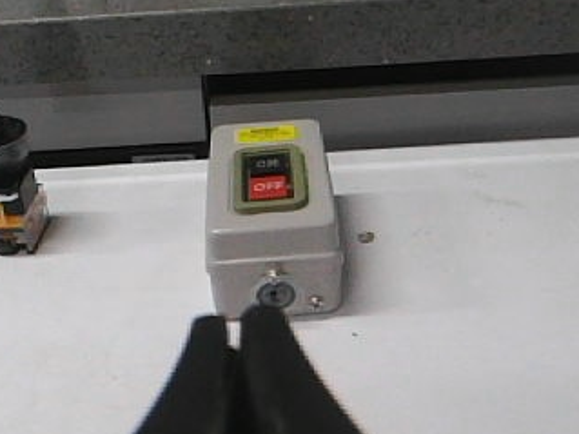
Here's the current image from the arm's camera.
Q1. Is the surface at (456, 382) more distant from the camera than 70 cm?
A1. no

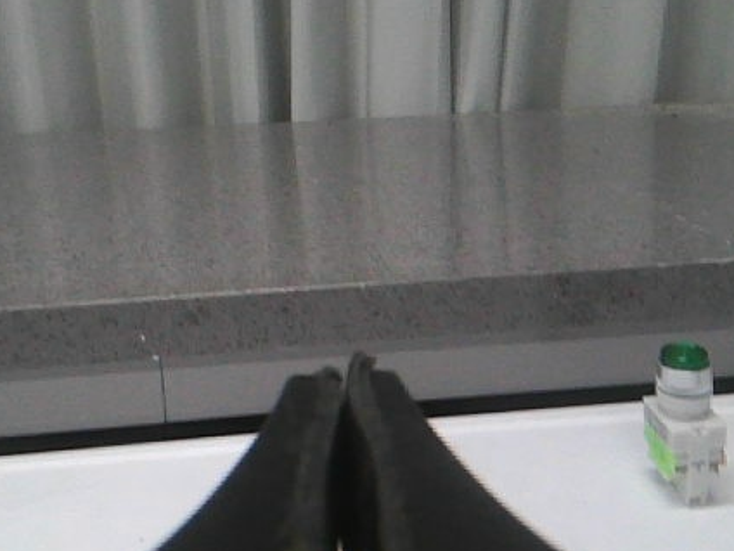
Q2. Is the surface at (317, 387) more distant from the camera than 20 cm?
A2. no

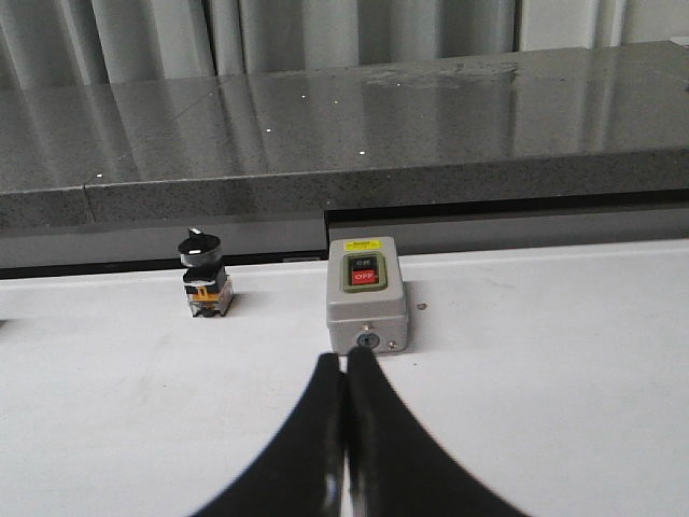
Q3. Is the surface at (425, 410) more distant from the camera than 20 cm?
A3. yes

